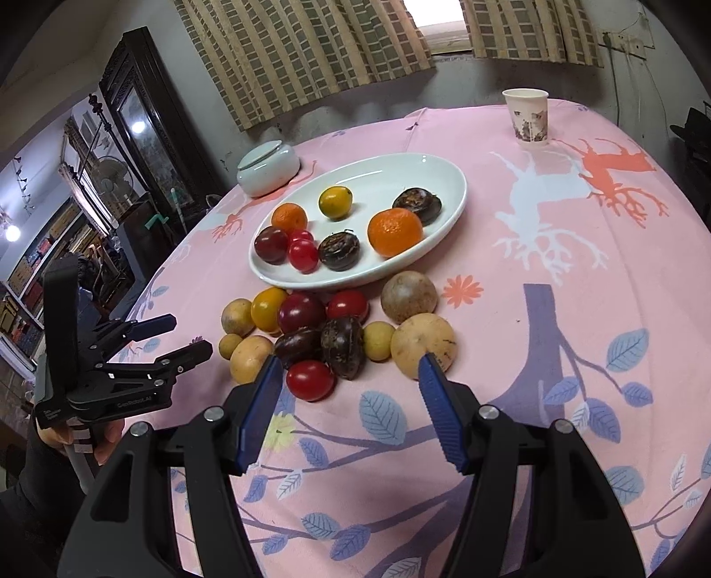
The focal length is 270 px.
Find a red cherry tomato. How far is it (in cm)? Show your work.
Location: (309, 380)
Edges: (294, 364), (326, 396)
Size in the image = sqrt((326 - 294)^2 + (396 - 364)^2) = 45 px
Physical size ≈ 3.1 cm
Depth = focal length * physical size / size in the image = 270 * 3.1 / 45 = 18.6 cm
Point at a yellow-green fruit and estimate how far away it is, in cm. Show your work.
Location: (378, 332)
Edges: (373, 360), (381, 321)
Size in the image = sqrt((381 - 373)^2 + (360 - 321)^2) = 40 px
Physical size ≈ 2.7 cm
Depth = focal length * physical size / size in the image = 270 * 2.7 / 40 = 18.2 cm
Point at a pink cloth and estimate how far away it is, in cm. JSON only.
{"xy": [571, 274], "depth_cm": 16.4}
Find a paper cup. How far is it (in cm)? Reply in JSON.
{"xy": [527, 105], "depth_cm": 24.9}
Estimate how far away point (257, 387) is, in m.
0.09
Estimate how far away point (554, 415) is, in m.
0.12
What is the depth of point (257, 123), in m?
1.09
